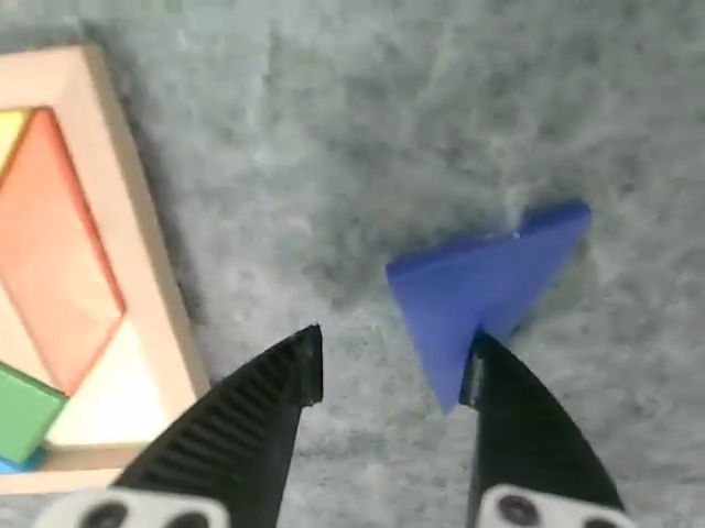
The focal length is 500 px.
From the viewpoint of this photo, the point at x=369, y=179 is 0.109 meters away.
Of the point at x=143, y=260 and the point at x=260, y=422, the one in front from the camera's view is the point at x=260, y=422.
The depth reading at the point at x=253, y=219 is 0.116 meters.
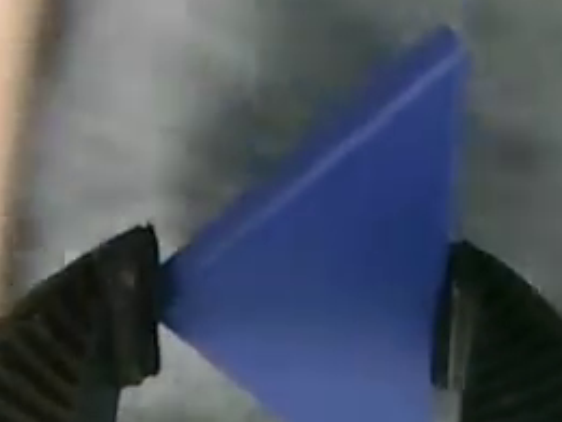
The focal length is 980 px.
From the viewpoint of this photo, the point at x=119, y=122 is 0.120 meters away.
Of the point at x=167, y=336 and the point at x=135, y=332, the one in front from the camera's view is the point at x=135, y=332.
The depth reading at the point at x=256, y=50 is 0.115 meters.
